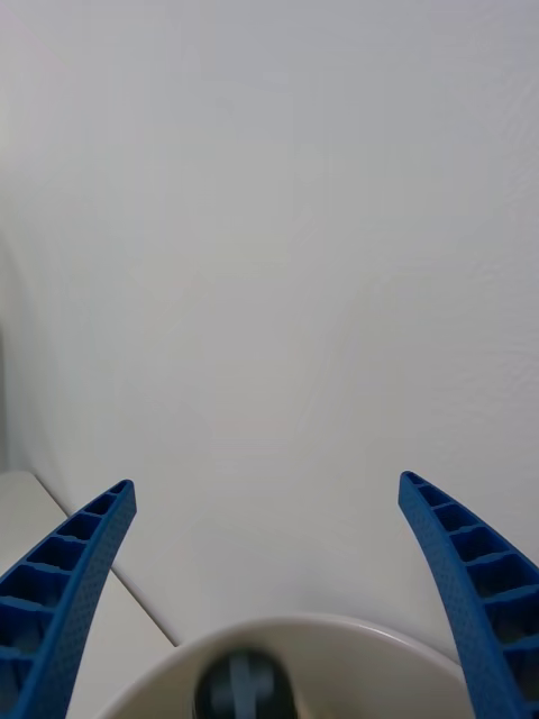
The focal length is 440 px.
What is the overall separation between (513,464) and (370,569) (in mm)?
102

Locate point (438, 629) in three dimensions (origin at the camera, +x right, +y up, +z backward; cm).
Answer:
(8.0, -12.6, -20.4)

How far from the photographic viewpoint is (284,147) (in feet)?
0.663

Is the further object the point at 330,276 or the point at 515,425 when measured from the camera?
the point at 330,276

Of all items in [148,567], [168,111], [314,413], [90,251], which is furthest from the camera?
[148,567]

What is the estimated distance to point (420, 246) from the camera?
16.8 cm

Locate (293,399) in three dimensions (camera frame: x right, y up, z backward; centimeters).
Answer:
(1.4, -2.1, -23.9)

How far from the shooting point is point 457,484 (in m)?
0.181

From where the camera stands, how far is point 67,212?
15.63 inches

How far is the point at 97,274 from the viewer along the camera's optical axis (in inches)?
14.99

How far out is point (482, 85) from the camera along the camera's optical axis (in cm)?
14.0

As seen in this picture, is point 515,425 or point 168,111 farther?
point 168,111

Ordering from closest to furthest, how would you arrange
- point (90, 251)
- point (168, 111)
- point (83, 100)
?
point (168, 111)
point (83, 100)
point (90, 251)

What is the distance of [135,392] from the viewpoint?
0.383 m

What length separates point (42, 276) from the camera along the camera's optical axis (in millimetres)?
489

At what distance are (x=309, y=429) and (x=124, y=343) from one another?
0.678 feet

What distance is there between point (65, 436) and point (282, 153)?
0.489m

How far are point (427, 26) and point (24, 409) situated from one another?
2.332 ft

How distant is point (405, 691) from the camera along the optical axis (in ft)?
0.674

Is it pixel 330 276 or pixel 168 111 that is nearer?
pixel 330 276

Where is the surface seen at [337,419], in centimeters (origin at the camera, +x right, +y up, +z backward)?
(3.4, -2.9, -21.9)

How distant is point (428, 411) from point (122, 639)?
44.9 centimetres

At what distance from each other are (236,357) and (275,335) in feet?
0.129
